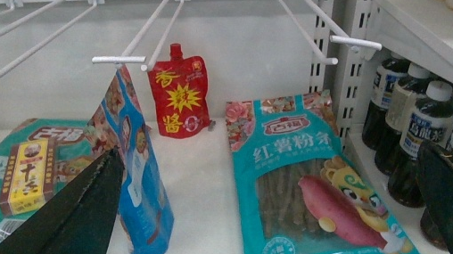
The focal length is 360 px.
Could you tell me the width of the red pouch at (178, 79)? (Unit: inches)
3.7 in
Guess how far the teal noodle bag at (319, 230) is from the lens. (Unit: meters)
The teal noodle bag at (319, 230) sits about 0.421 m away.
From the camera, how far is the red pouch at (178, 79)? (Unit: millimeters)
I'd estimate 599 mm.
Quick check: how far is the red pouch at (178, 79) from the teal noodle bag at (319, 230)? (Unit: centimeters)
31.8 cm or so.
